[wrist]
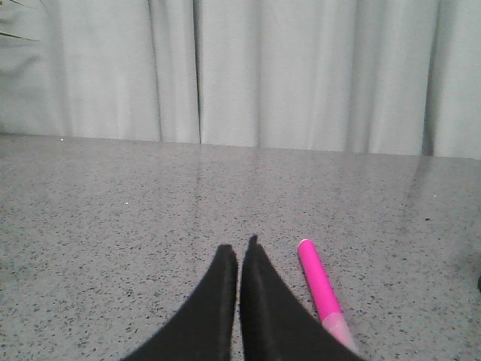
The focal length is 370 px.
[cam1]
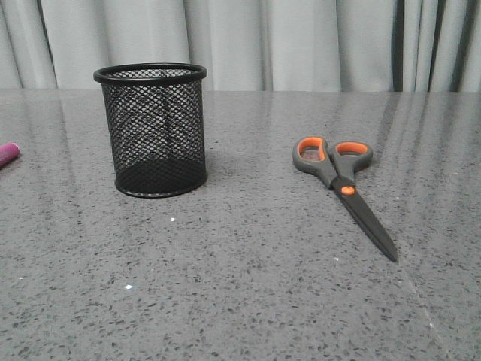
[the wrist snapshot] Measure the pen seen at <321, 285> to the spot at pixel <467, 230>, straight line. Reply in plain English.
Taking depth into account, the pen seen at <321, 285> and the spot at pixel <467, 230> are 21.9 cm apart.

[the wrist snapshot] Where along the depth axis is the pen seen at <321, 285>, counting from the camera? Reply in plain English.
The photo places the pen seen at <321, 285> at a depth of 26.8 cm.

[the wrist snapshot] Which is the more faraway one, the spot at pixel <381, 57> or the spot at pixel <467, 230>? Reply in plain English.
Checking the spot at pixel <381, 57> against the spot at pixel <467, 230>, the farther from the camera turns out to be the spot at pixel <381, 57>.

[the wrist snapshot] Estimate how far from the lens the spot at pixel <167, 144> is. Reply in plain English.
Measured from the camera, the spot at pixel <167, 144> is 65.9 cm away.

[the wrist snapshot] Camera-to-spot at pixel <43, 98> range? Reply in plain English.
The distance from the camera to the spot at pixel <43, 98> is 66.7 cm.

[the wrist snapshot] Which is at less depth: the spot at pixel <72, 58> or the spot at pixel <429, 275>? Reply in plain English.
Comparing the spot at pixel <72, 58> with the spot at pixel <429, 275>, the nearer to the camera is the spot at pixel <429, 275>.

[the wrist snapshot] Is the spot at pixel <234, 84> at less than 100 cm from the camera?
Yep

